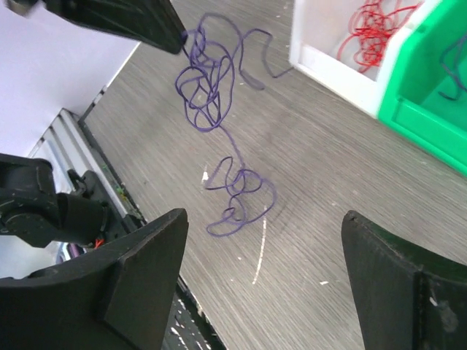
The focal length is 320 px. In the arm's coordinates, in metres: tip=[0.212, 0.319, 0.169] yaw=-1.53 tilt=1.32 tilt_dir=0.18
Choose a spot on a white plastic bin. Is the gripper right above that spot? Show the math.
White plastic bin: pixel (322, 16)
Spot straight below the gripper: (348, 262)
Error right in the image ≈ 0.013 m, after correcting for the viewing angle (in raw pixels, the point is left of the landing spot)
Error up in the image ≈ 0.229 m
Image right, in the arm's axes = (cos(yaw), sin(yaw)) = (cos(-1.53), sin(-1.53)) = (0.041, -0.999)
Image up, in the arm's axes = (-sin(yaw), cos(yaw)) = (0.999, 0.041)
Move = error right × image right + error up × image up = 0.013 × (0.041, -0.999) + 0.229 × (0.999, 0.041) = (0.229, -0.004) m
New position = tip + move = (0.212, 0.319) + (0.229, -0.004) = (0.441, 0.315) m
Length of the move = √(0.229² + (-0.004)²) = 0.229 m
Lined up (within 0.02 m)? 0.229 ≥ 0.02, so no
